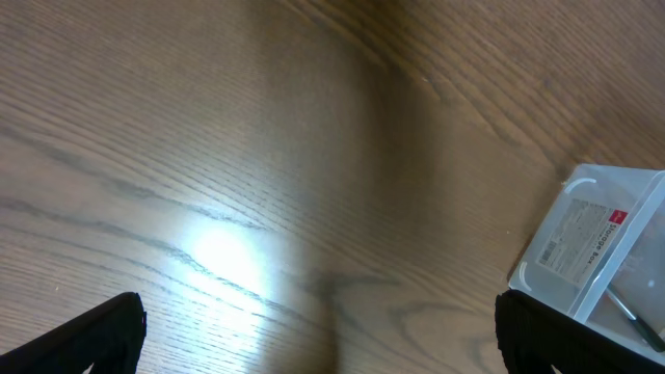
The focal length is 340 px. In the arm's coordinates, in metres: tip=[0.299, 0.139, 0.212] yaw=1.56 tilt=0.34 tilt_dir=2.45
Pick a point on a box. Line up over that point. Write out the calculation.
Box: at (596, 245)
Spot straight below the gripper: (281, 177)
Offset right in the image: about 0.281 m
Offset up in the image: about -0.057 m
Image right, in the arm's axes = (cos(yaw), sin(yaw)) = (cos(1.56), sin(1.56)) = (0.011, 1.000)
Image up, in the arm's axes = (-sin(yaw), cos(yaw)) = (-1.000, 0.011)
Move = offset right * image right + offset up * image up = 0.281 * (0.011, 1.000) + (-0.057) * (-1.000, 0.011) = (0.060, 0.280) m
New position = tip + move = (0.299, 0.139) + (0.060, 0.280) = (0.359, 0.419) m
Distance to move = sqrt(0.060^2 + 0.280^2) = 0.286 m
Lined up before moving (within 0.02 m)? 0.286 >= 0.02, so no
